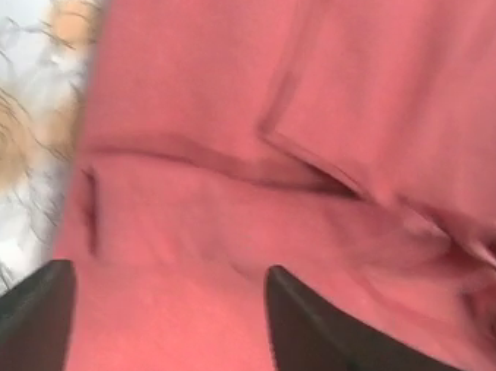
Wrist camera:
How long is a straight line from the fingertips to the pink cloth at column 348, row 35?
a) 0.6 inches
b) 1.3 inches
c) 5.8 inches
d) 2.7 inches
c
